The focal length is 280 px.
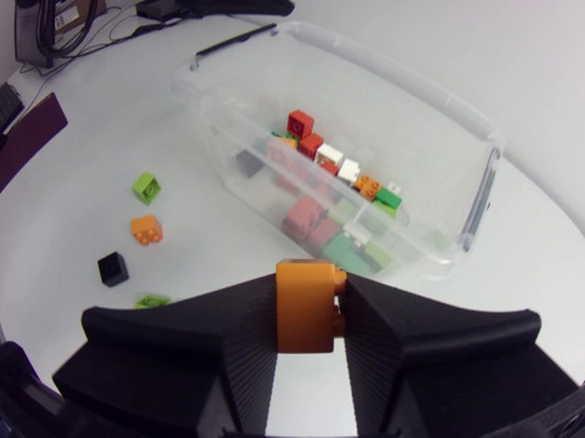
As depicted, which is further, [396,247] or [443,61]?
[443,61]

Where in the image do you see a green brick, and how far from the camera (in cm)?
(145, 186), 32.2 cm

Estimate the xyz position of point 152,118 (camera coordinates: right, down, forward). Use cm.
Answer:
(-25.3, -17.5, 42.8)

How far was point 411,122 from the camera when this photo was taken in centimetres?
26.9

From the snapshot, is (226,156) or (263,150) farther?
(226,156)

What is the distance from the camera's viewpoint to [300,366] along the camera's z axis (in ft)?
0.858

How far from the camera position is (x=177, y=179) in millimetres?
366

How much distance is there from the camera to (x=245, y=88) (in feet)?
0.968

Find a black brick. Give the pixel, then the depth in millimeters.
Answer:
(113, 268), 275 millimeters

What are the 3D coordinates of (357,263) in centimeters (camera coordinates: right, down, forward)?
(5.8, 4.1, 24.4)

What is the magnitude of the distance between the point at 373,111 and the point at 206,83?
188 millimetres

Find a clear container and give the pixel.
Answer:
[401, 111]

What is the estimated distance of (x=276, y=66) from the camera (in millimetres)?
302

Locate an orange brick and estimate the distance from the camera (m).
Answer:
(306,295), 0.092 m

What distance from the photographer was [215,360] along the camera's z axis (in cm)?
4.2

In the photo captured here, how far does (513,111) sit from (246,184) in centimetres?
50.8

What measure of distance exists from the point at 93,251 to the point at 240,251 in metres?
0.211

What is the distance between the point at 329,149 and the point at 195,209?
0.195 meters

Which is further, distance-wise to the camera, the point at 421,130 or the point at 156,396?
the point at 421,130

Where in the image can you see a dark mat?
(16, 141)

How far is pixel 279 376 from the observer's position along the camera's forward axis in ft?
0.838

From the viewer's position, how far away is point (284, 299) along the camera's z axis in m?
0.092
